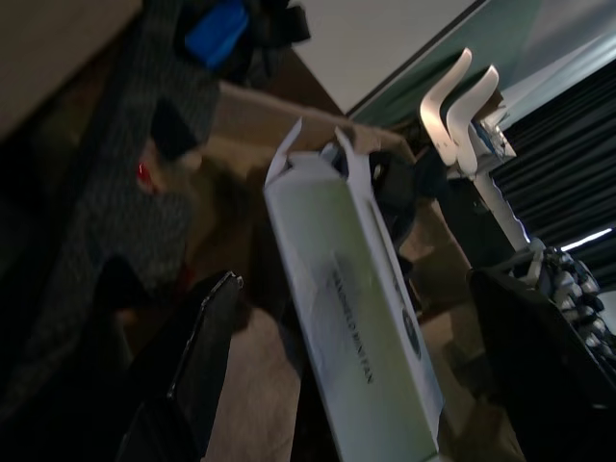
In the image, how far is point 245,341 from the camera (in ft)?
0.431

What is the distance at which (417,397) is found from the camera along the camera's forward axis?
0.494ft

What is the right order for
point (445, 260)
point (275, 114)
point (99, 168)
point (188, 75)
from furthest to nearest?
point (445, 260) → point (275, 114) → point (188, 75) → point (99, 168)

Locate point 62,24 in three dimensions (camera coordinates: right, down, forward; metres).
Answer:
(-0.066, -0.054, 0.101)

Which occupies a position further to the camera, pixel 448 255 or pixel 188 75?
pixel 448 255

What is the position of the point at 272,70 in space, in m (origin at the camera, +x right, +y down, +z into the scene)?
(-0.028, -0.113, 0.274)

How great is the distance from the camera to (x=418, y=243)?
378 mm

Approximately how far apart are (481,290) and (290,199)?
0.076 metres

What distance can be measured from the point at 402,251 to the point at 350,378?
22.8cm

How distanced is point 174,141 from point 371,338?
0.104 meters

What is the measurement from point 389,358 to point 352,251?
0.045 m

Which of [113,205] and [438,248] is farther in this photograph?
[438,248]

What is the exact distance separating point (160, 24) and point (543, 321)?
13.8 cm

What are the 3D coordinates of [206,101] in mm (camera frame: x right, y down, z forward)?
(-39, -47, 142)

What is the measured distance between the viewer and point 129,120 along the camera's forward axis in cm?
10.9

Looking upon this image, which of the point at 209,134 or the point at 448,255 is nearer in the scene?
the point at 209,134

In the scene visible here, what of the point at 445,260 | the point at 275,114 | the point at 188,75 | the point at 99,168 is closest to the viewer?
the point at 99,168

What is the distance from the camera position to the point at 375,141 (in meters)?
0.334

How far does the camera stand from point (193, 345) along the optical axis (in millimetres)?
73

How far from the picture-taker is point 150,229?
10.5 cm

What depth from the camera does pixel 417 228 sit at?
1.243ft

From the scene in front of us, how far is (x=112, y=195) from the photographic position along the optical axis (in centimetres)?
9.7

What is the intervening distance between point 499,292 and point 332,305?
6.8 centimetres
